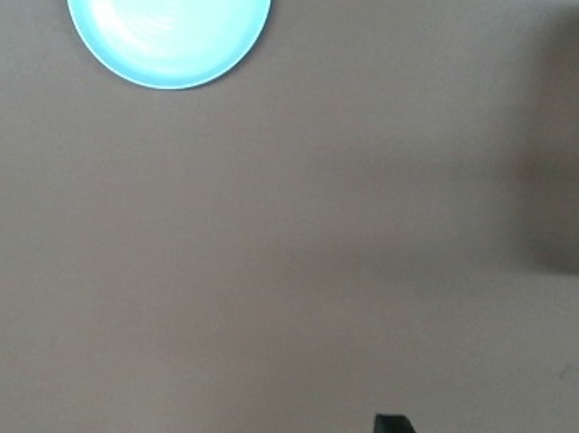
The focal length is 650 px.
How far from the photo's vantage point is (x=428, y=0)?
60.7cm

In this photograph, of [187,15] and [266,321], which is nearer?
[187,15]

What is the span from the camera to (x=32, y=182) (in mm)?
613

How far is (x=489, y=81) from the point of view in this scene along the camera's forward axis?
62.8 centimetres

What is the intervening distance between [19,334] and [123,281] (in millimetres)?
125

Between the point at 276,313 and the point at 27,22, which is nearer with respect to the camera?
the point at 27,22

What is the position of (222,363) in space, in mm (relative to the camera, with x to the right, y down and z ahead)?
(-70, 151, 668)

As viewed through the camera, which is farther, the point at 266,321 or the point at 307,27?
the point at 266,321

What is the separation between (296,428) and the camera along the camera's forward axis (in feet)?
2.264

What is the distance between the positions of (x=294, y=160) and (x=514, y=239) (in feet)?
0.756

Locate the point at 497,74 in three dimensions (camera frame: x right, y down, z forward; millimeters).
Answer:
(192, -133, 627)

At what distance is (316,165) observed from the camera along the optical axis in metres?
0.632

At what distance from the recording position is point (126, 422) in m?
0.674

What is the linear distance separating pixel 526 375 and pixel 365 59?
1.189 ft

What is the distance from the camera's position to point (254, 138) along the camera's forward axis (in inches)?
24.46

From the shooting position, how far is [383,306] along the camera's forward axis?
0.668 meters

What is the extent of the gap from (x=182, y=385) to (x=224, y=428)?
6.6cm

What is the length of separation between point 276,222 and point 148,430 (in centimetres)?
26.1

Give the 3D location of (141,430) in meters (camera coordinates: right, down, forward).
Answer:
(-0.157, 0.226, 0.678)

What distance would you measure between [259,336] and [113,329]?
5.87 inches

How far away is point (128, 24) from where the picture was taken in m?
0.583
